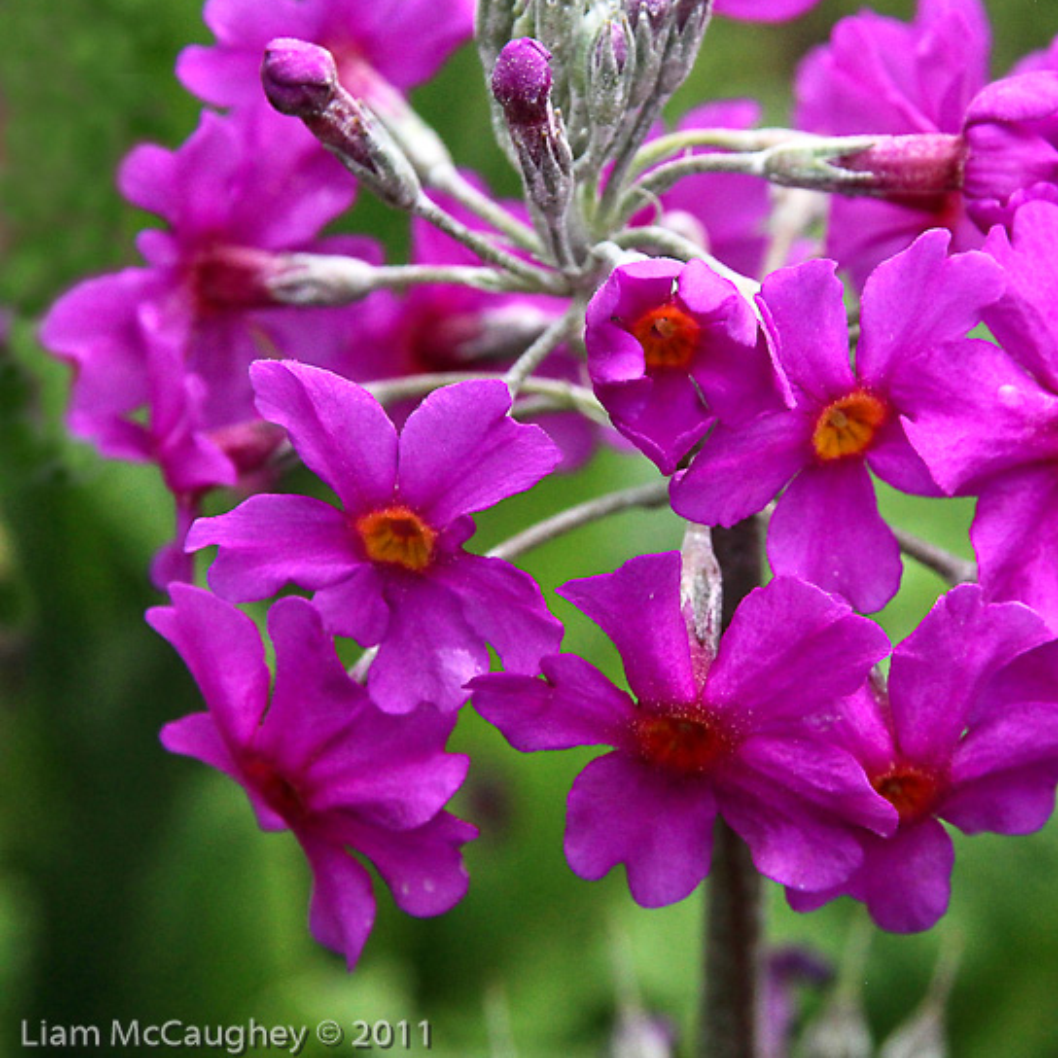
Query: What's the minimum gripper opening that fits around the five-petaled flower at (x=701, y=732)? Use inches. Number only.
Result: 0.9
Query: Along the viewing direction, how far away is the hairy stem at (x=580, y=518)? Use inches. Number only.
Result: 5.5
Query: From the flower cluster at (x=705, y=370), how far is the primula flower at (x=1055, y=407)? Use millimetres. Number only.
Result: 19
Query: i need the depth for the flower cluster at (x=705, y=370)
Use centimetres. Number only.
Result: 12.7
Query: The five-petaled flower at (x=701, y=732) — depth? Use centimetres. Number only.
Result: 13.0
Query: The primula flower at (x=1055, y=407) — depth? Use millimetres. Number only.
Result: 131
